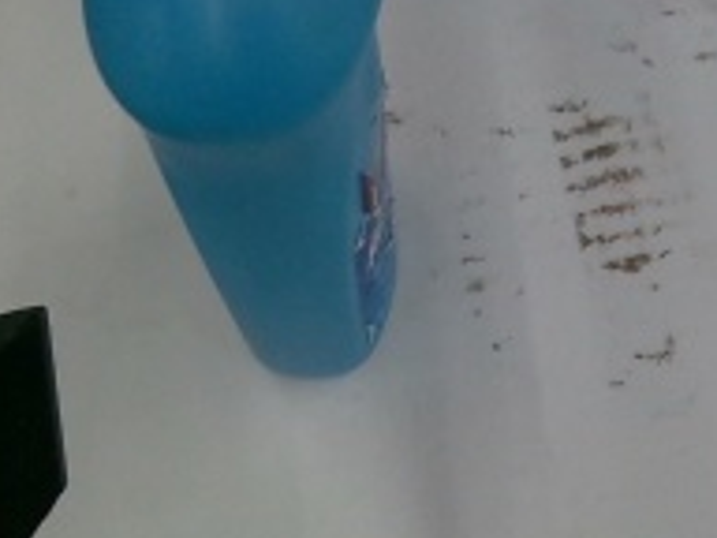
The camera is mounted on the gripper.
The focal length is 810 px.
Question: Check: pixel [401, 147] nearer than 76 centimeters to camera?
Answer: yes

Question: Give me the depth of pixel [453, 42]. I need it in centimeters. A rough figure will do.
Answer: 32

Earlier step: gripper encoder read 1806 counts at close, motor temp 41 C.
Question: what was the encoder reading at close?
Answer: 1806 counts

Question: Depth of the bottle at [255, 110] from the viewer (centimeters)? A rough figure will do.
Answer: 15

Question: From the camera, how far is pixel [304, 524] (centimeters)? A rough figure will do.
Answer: 26

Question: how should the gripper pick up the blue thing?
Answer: grip it around its sides, gently

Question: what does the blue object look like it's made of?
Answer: plastic, by the look of it

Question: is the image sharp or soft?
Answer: soft, a bit blurry

